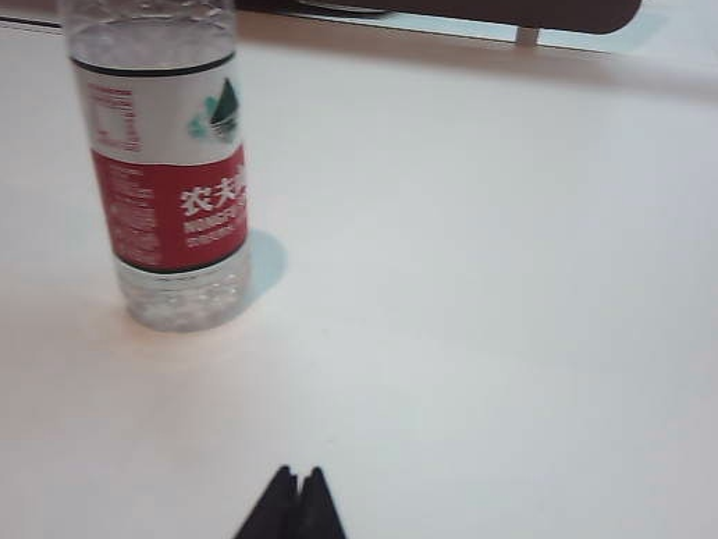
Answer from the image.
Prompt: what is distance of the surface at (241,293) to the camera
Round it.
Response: Estimated at 12in.

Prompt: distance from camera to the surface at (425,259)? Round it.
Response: Approximately 14in.

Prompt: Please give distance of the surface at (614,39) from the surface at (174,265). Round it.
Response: Straight line: 24in.

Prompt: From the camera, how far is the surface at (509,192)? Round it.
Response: Around 17in.

